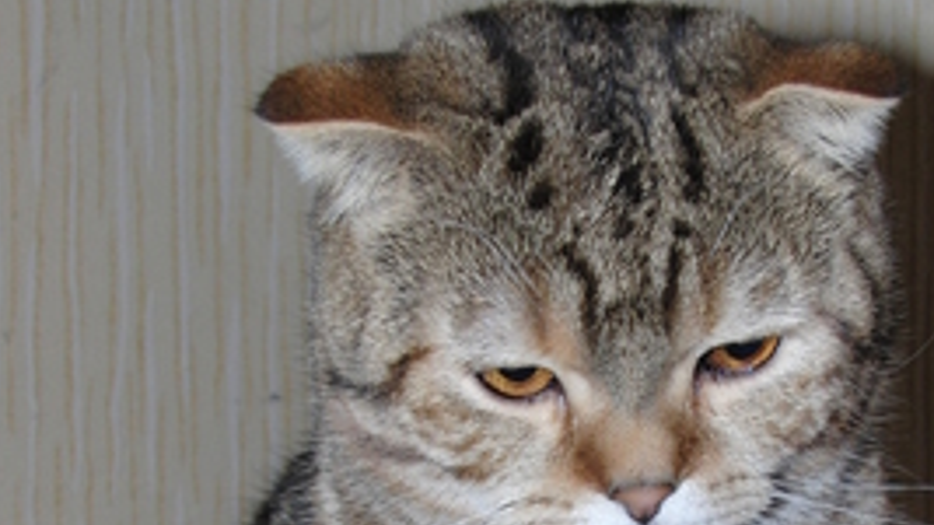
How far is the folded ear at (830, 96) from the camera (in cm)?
67.0
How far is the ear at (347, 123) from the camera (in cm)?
67.0
